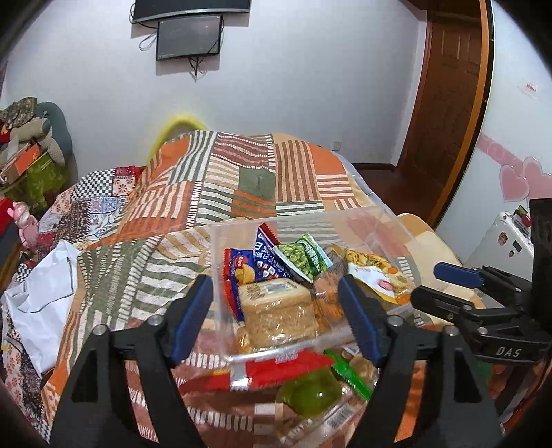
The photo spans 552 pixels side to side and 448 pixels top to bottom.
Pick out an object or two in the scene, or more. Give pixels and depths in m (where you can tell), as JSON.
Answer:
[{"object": "wooden door", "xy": [445, 86]}, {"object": "clear plastic box", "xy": [390, 221]}, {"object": "wrapped brown cake", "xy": [276, 307], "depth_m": 0.147}, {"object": "green jelly", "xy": [314, 396], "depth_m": 0.124}, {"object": "patchwork blanket", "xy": [224, 179], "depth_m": 0.492}, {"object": "red pack", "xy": [276, 370], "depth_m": 0.102}]

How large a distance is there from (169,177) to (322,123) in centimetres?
140.4

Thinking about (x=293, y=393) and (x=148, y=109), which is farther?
(x=148, y=109)

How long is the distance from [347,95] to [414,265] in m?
1.611

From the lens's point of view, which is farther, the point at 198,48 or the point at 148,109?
the point at 148,109

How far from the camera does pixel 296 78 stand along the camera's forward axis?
122.4 cm

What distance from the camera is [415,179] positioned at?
1777mm

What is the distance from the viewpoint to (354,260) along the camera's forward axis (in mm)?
223

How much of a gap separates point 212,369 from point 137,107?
1.442 metres

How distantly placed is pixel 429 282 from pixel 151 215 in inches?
20.89

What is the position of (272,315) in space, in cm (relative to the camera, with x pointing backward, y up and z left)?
(-14.5, -6.7, 0.3)

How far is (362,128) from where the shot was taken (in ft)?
5.480

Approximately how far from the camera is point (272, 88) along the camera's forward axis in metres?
1.229

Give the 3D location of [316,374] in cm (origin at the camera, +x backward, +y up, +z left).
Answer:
(-14.0, -12.5, -3.3)

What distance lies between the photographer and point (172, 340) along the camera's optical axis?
0.213 feet

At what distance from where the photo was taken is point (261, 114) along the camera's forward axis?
134.1cm

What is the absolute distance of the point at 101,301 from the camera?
197mm

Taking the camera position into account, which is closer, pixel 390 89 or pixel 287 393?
pixel 287 393
